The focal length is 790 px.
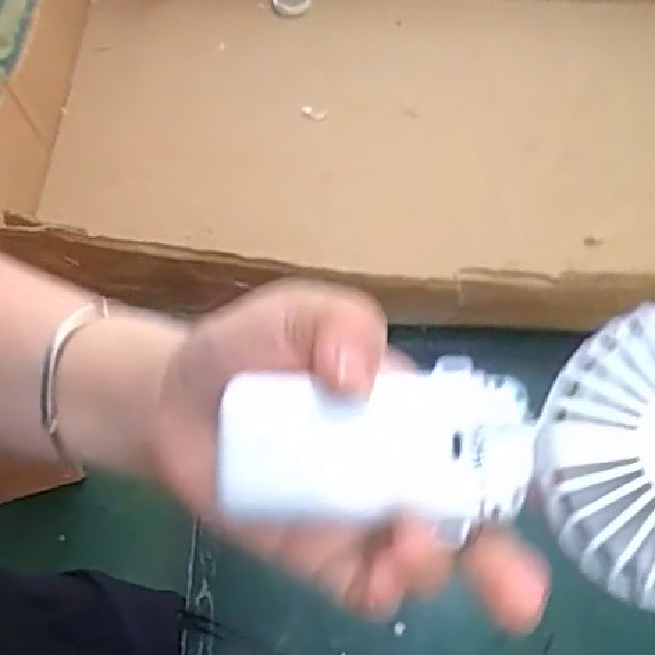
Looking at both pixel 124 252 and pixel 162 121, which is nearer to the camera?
pixel 124 252

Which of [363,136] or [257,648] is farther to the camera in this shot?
[363,136]

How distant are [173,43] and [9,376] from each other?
336mm

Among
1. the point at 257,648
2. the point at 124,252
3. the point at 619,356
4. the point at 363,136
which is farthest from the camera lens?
the point at 363,136

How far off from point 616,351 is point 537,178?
12.83 inches

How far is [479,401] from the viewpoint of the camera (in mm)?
235

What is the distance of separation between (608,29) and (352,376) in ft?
1.478

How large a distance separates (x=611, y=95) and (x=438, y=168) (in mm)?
131

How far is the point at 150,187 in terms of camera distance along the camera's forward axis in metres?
0.547

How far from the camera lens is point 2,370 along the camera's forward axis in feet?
1.023

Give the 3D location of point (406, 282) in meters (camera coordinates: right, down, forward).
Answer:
(0.042, -0.021, 0.418)

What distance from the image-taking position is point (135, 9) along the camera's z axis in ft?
1.932

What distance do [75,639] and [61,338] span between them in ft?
0.685

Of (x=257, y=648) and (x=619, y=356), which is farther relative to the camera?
(x=257, y=648)

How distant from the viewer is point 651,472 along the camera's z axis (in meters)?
0.204

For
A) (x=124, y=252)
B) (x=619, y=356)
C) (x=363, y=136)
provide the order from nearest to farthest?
(x=619, y=356) < (x=124, y=252) < (x=363, y=136)

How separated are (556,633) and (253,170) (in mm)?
344

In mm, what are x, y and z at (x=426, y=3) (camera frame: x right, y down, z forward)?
(72, -227, 601)

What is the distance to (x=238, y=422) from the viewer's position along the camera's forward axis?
0.806ft

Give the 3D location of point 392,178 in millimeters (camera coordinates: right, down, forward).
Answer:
(43, -92, 524)

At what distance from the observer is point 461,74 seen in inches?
21.67

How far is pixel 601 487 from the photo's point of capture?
0.208 metres

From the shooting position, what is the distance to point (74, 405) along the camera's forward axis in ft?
0.996
